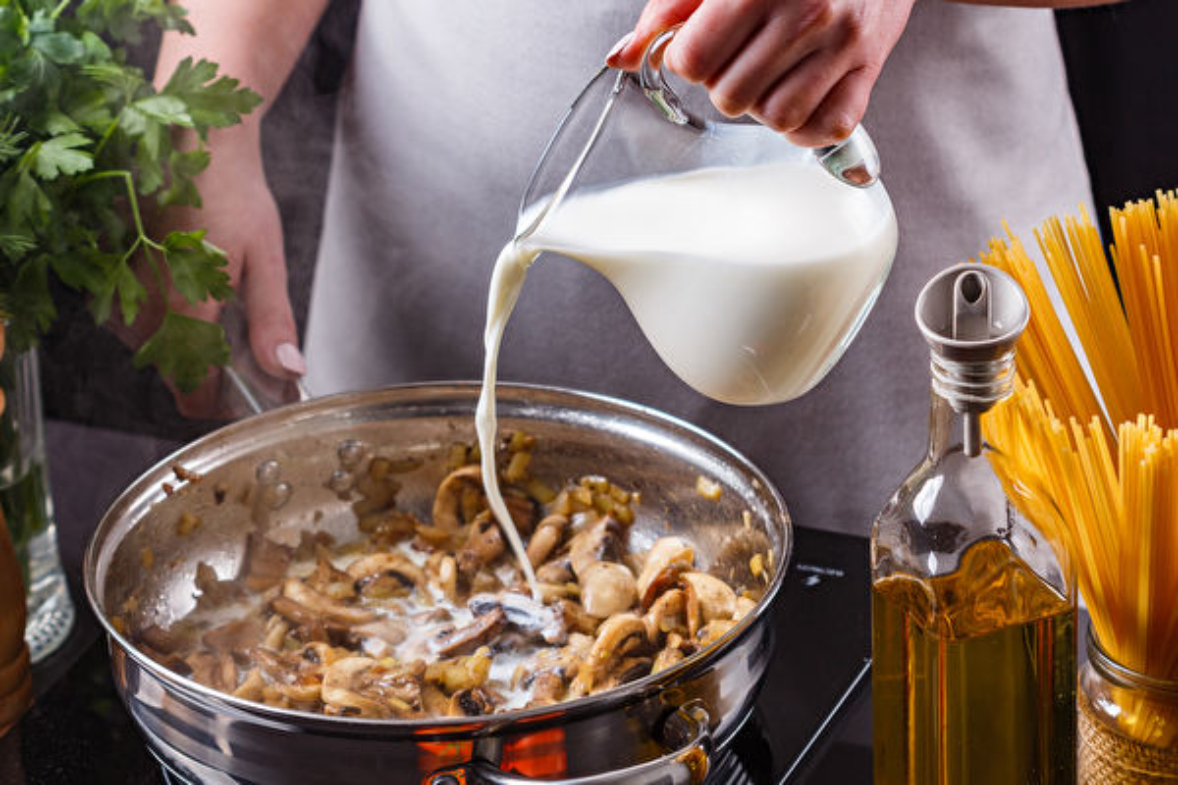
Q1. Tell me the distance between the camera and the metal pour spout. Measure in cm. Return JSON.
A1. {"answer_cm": 64.4}

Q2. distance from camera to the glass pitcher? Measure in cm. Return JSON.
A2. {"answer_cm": 72.6}

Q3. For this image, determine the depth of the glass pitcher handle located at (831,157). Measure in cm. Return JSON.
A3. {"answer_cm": 72.7}

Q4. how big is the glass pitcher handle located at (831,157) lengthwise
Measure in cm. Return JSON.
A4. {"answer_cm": 9.1}

